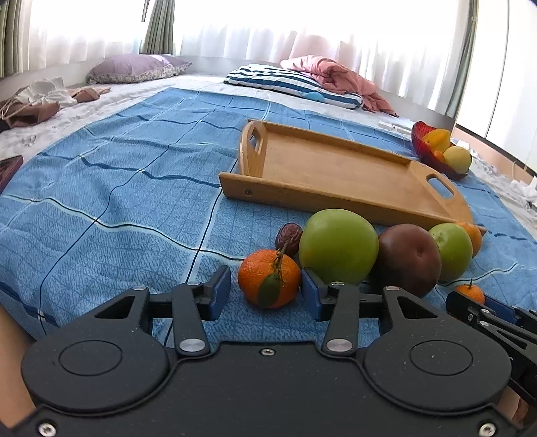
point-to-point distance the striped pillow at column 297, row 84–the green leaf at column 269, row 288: 118.1 centimetres
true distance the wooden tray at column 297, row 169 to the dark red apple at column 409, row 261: 20.9 centimetres
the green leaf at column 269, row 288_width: 1.2 centimetres
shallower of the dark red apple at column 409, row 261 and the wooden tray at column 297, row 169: The dark red apple
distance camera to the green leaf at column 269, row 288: 14.1 centimetres
